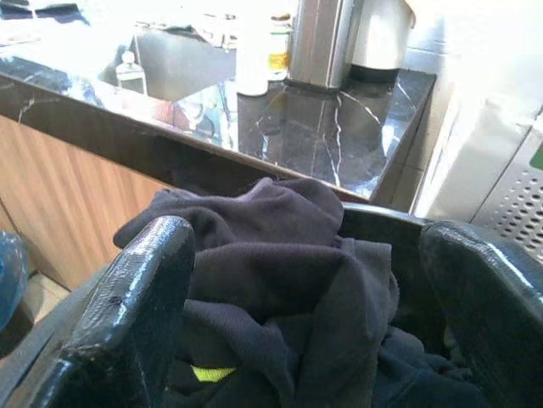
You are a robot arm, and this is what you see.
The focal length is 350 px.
What distance separates pixel (65, 276) from the camera? A rough figure will do.
40 inches
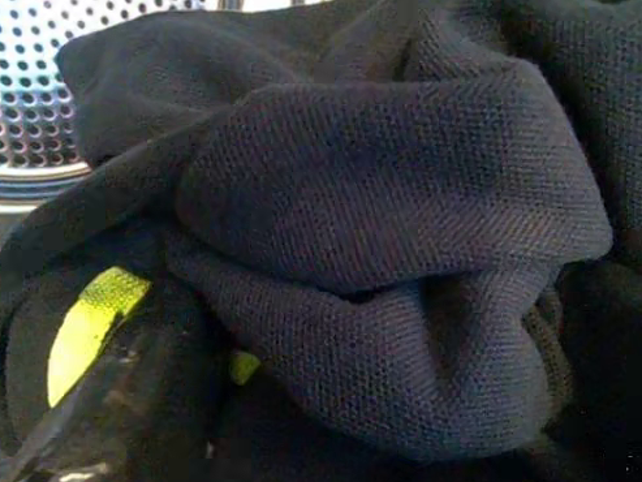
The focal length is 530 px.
What distance separates pixel (240, 254) from the camera? A rough figure will do.
3 inches
